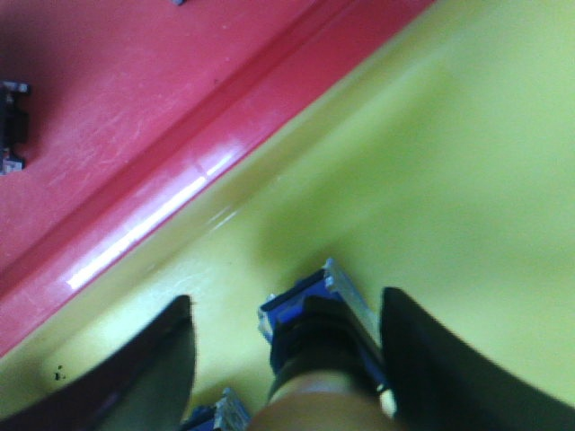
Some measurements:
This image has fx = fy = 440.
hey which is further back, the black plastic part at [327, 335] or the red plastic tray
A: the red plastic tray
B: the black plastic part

A

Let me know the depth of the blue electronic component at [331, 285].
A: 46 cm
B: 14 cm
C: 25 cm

B

